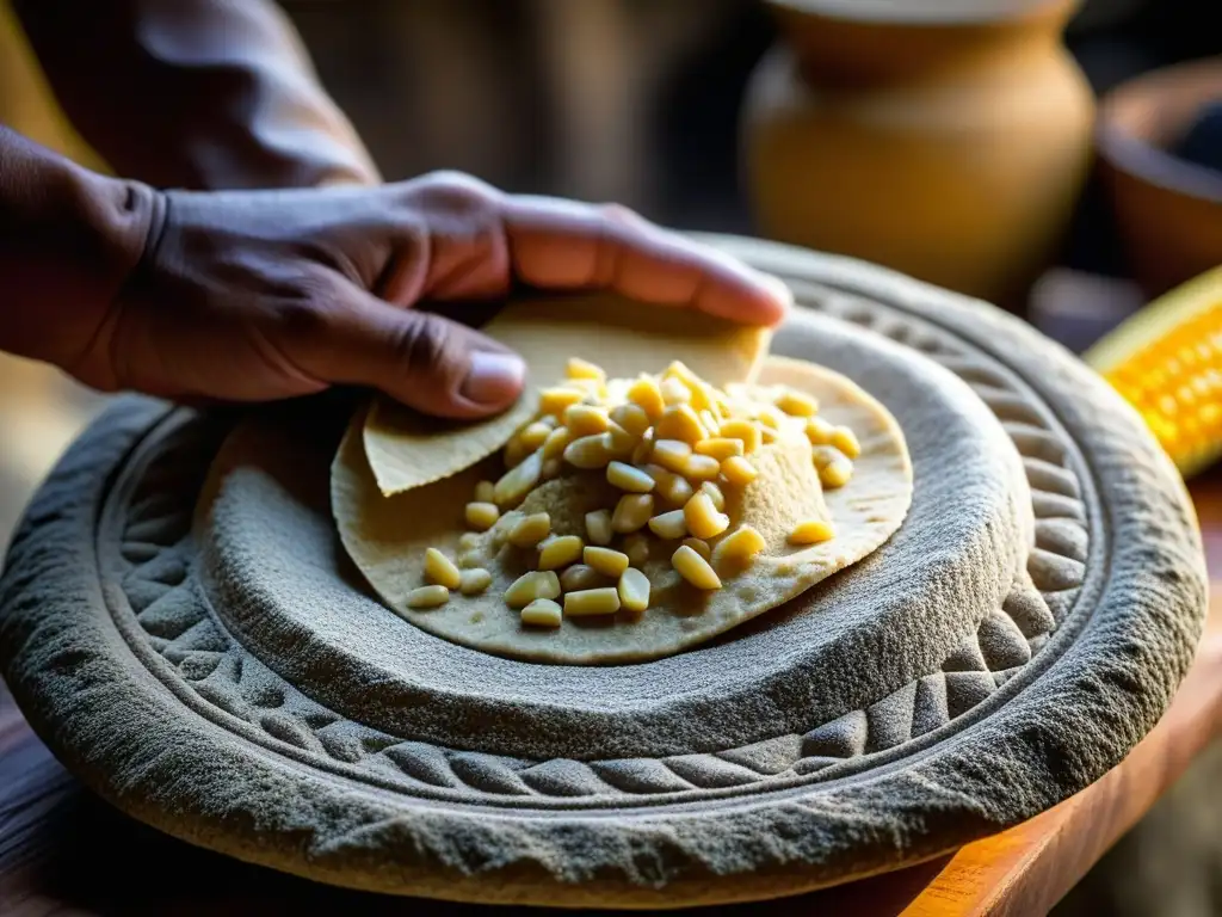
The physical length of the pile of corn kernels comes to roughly 120 mm.
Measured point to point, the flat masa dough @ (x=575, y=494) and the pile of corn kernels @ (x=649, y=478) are 22 mm apart.
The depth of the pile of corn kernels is 555 mm.
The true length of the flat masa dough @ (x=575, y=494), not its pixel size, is 148 mm.
